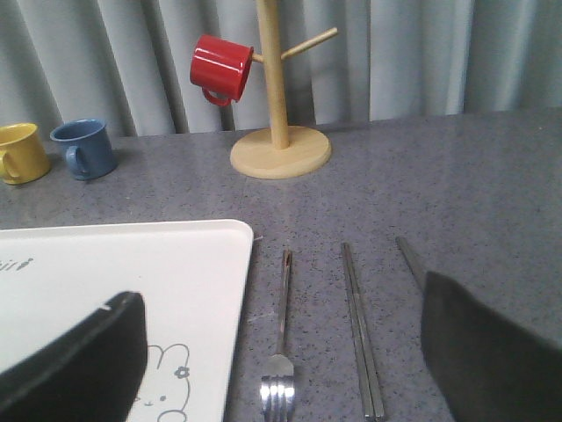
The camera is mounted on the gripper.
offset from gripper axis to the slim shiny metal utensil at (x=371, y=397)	6.2 cm to the right / 16.8 cm down
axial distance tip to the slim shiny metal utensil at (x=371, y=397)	14.3 cm
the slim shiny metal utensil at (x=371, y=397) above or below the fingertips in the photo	below
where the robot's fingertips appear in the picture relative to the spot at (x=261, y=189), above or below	below
